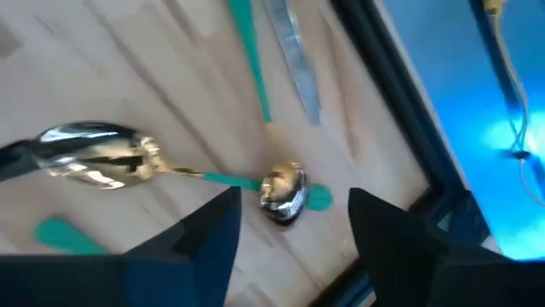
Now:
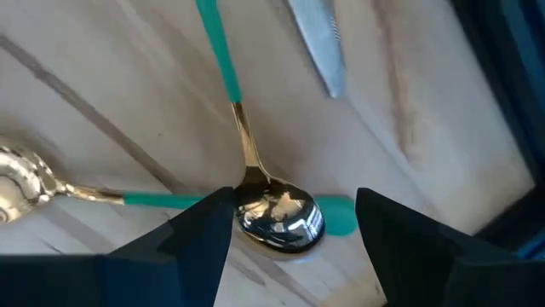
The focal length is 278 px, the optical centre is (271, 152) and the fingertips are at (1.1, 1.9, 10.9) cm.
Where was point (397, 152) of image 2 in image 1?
[351, 160]
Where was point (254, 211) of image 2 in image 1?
[265, 194]
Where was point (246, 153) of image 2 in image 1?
[271, 154]
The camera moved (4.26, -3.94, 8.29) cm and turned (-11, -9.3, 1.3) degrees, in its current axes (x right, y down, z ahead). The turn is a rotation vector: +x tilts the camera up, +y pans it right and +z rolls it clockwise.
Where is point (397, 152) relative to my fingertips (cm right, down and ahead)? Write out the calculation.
Match in image 1: (351, 160)
Lens distortion: small
With the camera's turn undone = (351, 160) rotated by (11, 9.3, -1.3) degrees = (404, 102)
Disparity in y = 102 - 152 = -50 px
Pixels from centre = 102 - 152 = -50 px
Depth = (focal length · move down - pixels from centre · move ahead) / disparity = (278 · (-3.94) - (-50) · 8.29) / (-50) = (-1095.32 - (-414.5)) / (-50) = -680.82 / (-50) = 13.6 cm
Right of the camera = (x - centre x) · depth / focal length = (397 - 271) · 13.6 / 278 = 6.2 cm
Down from the camera = (y - centre y) · depth / focal length = (152 - 152) · 13.6 / 278 = 0.0 cm
Offset = (right, down, depth) - fingertips = (6.2, 0.0, 13.6) - (1.1, 1.9, 10.9) = (5.1, -1.9, 2.7) cm
Between the fingers? no
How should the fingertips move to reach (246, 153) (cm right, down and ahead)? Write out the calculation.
Match in image 1: (271, 154)
Lens distortion: small
With the camera's turn undone = (271, 154) rotated by (11, 9.3, -1.3) degrees = (316, 99)
Disparity in x = 316 - 246 = 70 px
Pixels from centre = 316 - 271 = 45 px
Depth = (focal length · move right - pixels from centre · move ahead) / disparity = (278 · 4.26 - 45 · 8.29) / 70 = (1184.28 - 373.05) / 70 = 811.23 / 70 = 11.6 cm
Right of the camera = (x - centre x) · depth / focal length = (246 - 271) · 11.6 / 278 = -1.0 cm
Down from the camera = (y - centre y) · depth / focal length = (153 - 152) · 11.6 / 278 = 0.0 cm
Offset = (right, down, depth) - fingertips = (-1.0, 0.0, 11.6) - (1.1, 1.9, 10.9) = (-2.1, -1.9, 0.7) cm
Between the fingers? maybe
